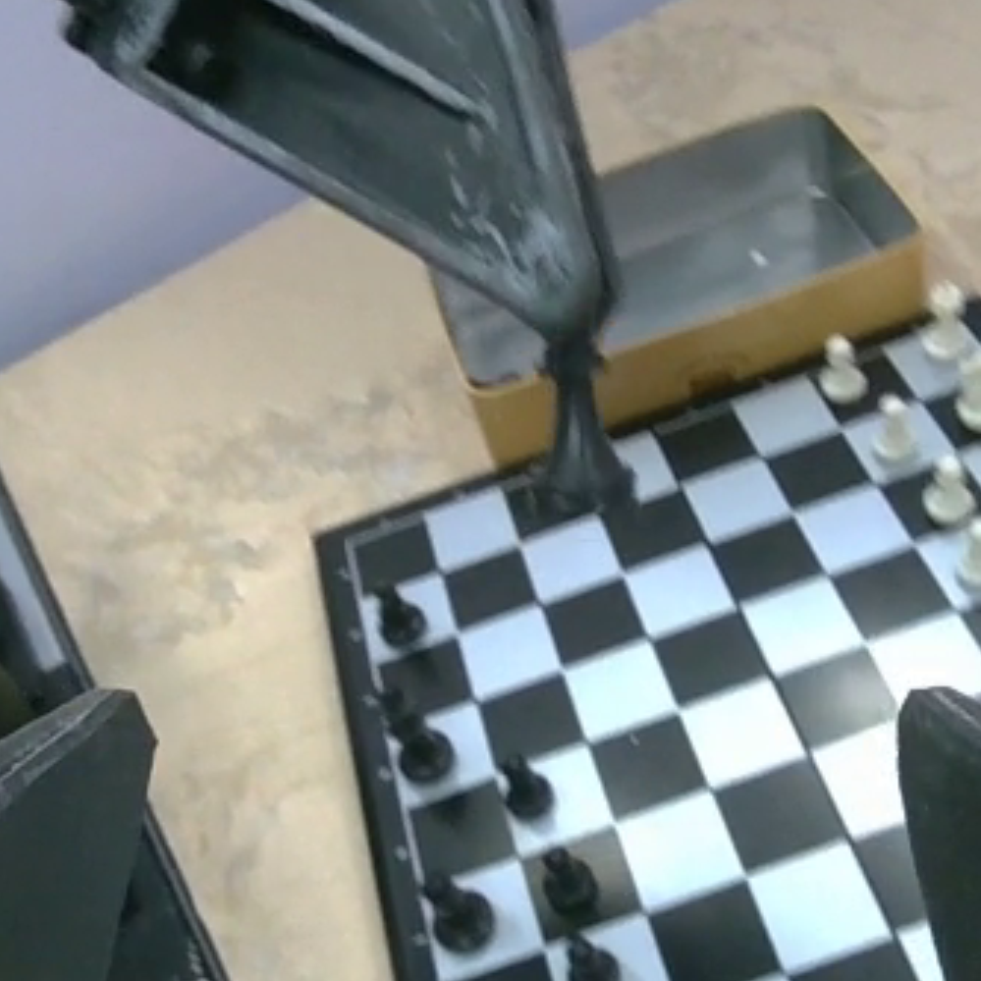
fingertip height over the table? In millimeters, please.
About 244 mm.
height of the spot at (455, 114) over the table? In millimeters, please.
About 263 mm.
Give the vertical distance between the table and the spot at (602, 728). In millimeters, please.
About 15 mm.
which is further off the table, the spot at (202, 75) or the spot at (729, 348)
The spot at (202, 75).
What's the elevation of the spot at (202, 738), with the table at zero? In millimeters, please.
About 0 mm.
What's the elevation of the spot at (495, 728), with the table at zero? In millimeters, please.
About 15 mm.
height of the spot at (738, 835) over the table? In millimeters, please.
About 15 mm.
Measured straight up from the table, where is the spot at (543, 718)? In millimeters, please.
About 16 mm.
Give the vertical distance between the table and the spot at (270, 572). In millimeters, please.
About 0 mm.
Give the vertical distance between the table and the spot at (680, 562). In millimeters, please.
About 15 mm.
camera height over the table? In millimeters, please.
About 365 mm.
